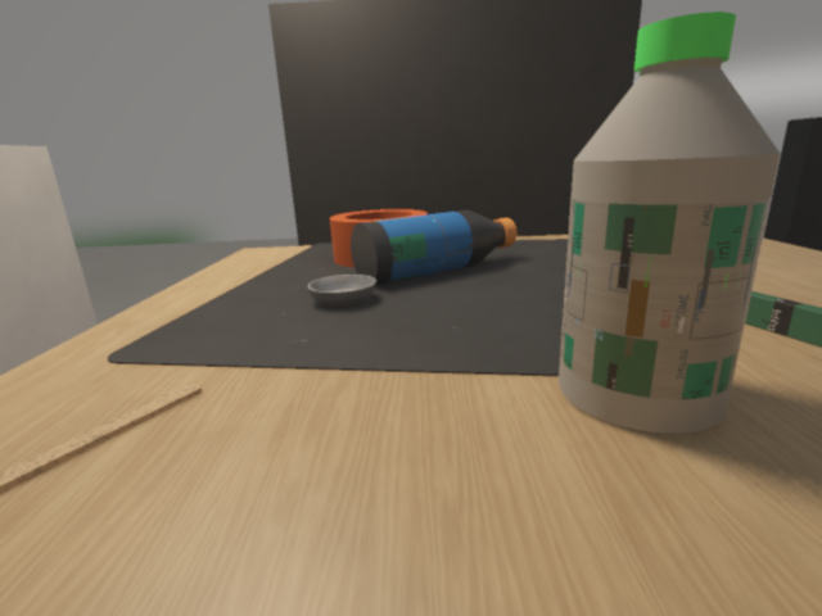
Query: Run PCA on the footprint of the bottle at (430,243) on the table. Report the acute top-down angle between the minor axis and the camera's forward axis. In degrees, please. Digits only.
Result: 30
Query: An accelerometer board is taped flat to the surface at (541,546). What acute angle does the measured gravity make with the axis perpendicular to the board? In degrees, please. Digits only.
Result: 0
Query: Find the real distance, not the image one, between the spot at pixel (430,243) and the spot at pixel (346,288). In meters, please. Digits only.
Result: 0.09
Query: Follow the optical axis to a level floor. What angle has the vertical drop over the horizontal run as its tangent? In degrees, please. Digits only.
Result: 19
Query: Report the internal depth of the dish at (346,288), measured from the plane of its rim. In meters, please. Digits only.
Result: 0.01
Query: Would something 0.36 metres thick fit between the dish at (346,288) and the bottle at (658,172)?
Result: Nope.
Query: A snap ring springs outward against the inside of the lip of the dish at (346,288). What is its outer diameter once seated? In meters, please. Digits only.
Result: 0.05
